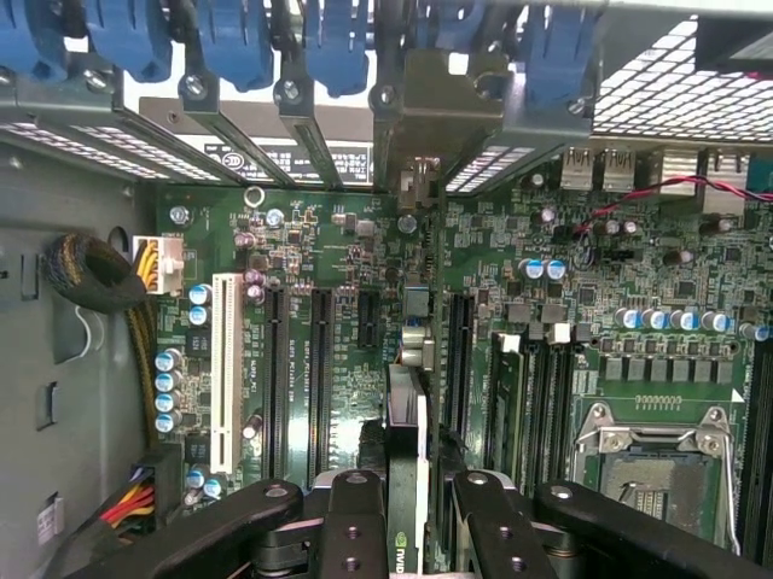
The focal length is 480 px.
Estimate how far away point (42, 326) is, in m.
0.151
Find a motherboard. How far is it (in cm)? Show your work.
Position in the image: (583, 346)
Endpoints: (159, 326), (753, 371)
Apparent span = sqrt((753 - 159)^2 + (371 - 326)^2) = 596 px
Real span: about 27.4 cm
Distance = focal length * real span / apparent span = 480 * 27.4 / 596 = 22.1 cm
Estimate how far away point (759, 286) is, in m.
0.217
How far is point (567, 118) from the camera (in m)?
0.102
